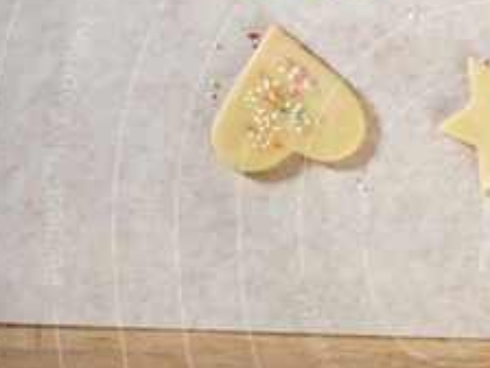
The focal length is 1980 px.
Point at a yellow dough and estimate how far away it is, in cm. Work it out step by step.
Location: (287, 110)
Endpoints: (215, 121), (357, 99)
Size in pixels = sqrt((357 - 215)^2 + (121 - 99)^2) = 144 px
Physical size ≈ 5.1 cm
Depth = focal length * physical size / size in pixels = 1980 * 5.1 / 144 = 70.1 cm
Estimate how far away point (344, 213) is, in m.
0.697
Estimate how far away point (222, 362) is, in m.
0.690
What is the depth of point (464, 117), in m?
0.695
